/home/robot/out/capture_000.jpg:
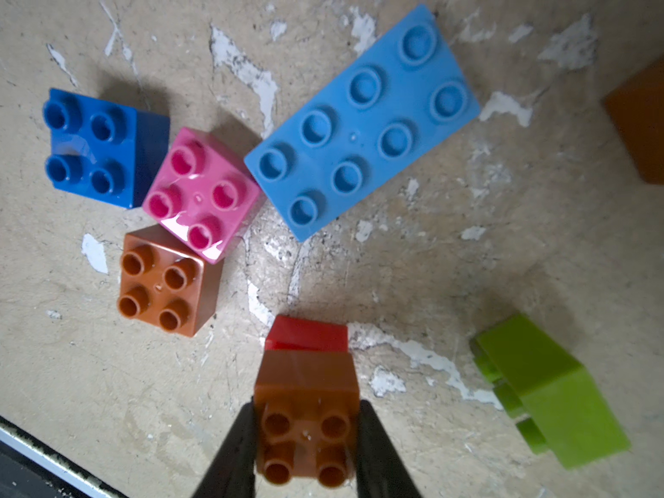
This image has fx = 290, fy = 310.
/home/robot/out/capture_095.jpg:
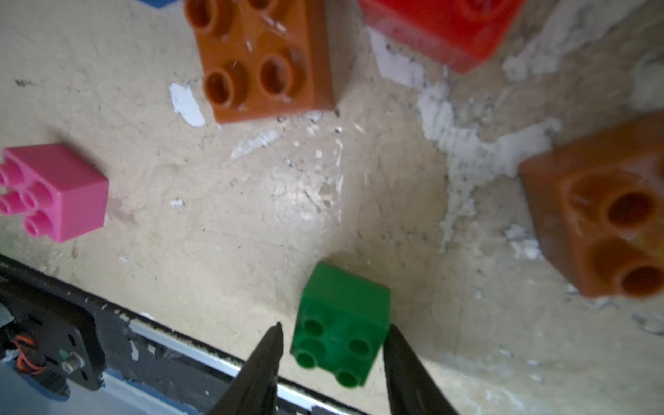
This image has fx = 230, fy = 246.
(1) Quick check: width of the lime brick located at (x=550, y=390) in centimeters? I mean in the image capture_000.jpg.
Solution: About 2.6 centimetres across.
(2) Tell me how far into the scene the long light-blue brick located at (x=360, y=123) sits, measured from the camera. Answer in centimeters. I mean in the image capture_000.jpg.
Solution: 8.4 centimetres.
